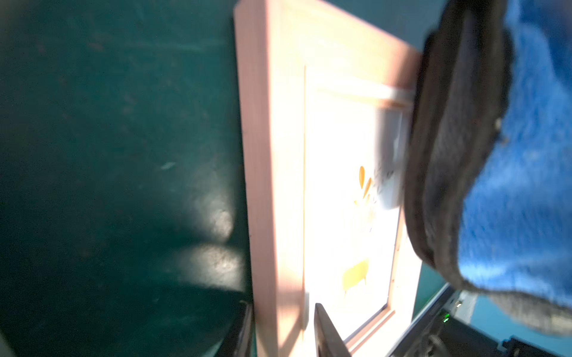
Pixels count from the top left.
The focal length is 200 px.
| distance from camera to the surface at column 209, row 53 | 3 inches |
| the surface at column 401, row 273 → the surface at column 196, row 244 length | 7 inches |
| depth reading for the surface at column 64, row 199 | 2 inches |
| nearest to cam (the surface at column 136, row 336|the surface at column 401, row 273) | The surface at column 136, row 336 |
